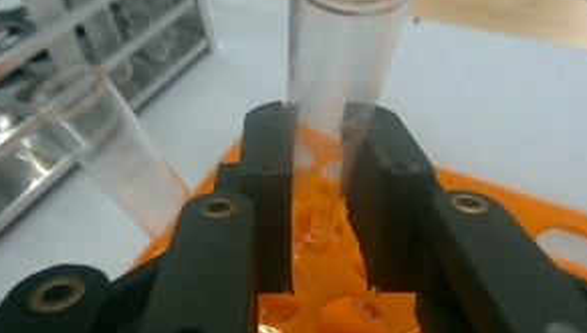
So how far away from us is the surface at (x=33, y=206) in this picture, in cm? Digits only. 21
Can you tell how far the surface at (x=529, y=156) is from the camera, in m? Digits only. 0.21
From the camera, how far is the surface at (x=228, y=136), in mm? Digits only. 235
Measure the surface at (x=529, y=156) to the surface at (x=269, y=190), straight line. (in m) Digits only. 0.17
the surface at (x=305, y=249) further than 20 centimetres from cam no
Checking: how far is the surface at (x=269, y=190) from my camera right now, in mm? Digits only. 78
